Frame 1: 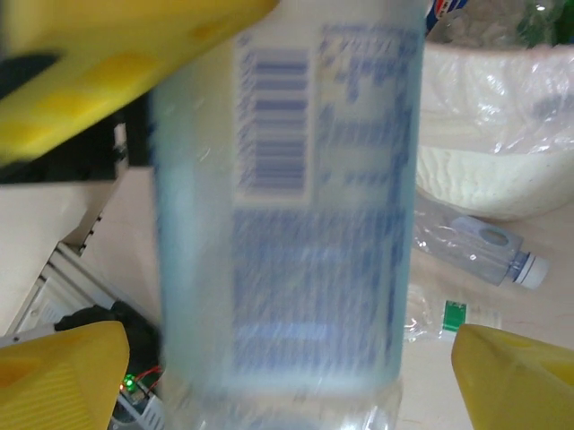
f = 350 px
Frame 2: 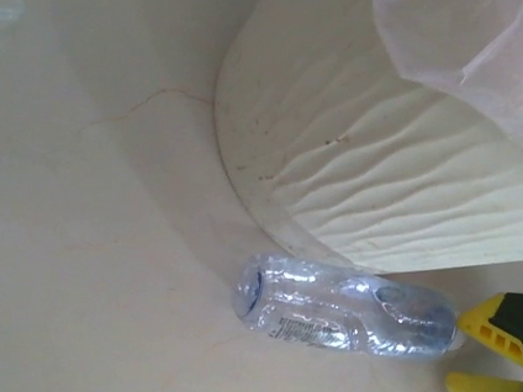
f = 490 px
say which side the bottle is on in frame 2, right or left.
right

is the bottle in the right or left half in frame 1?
right

